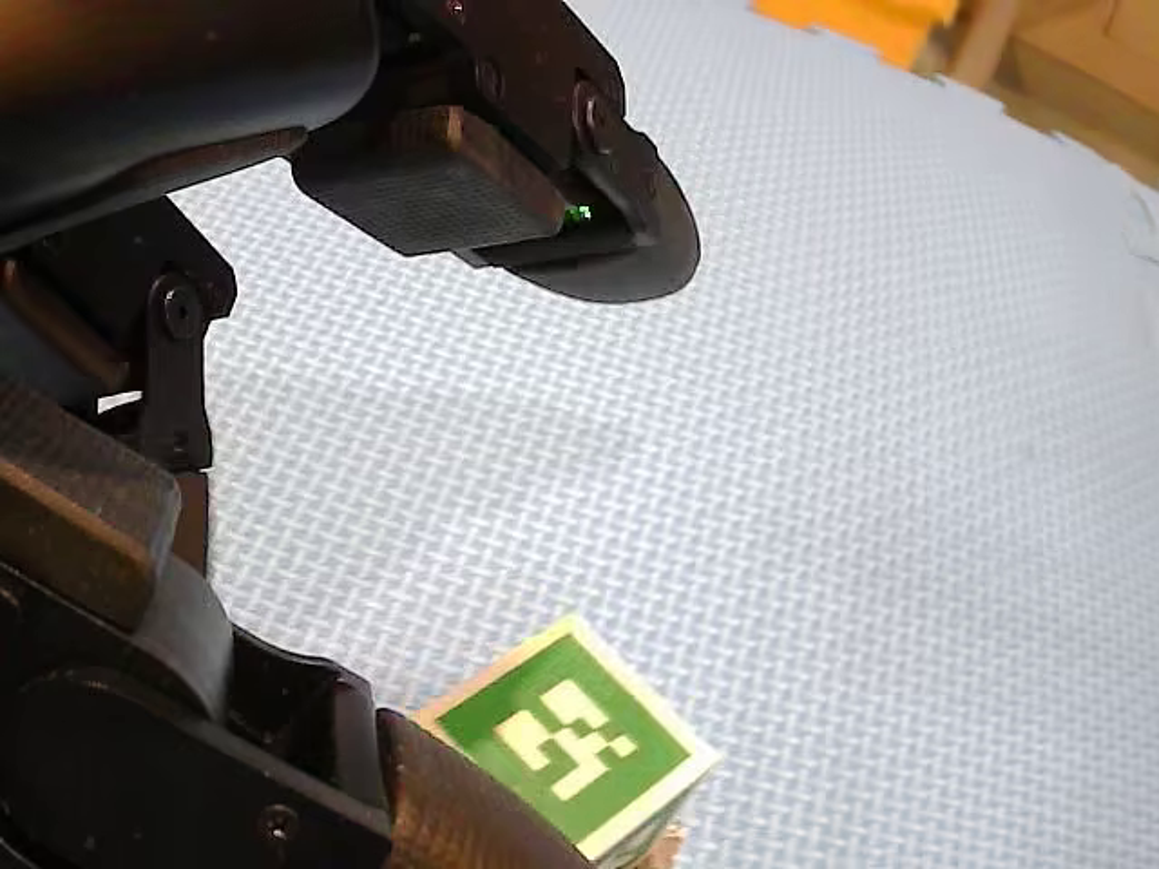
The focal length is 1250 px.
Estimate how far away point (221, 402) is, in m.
0.247
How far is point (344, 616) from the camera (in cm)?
21.8
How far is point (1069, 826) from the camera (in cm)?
21.4
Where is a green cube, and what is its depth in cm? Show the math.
Position in the image: (556, 719)
Edges: (492, 665), (674, 812)
Apparent span = √((674 − 492)² + (812 − 665)²) = 234 px
Actual span ≈ 3.4 cm
Distance from the camera = focal length × actual span ÷ apparent span = 1250 × 3.4 ÷ 234 = 18.2 cm
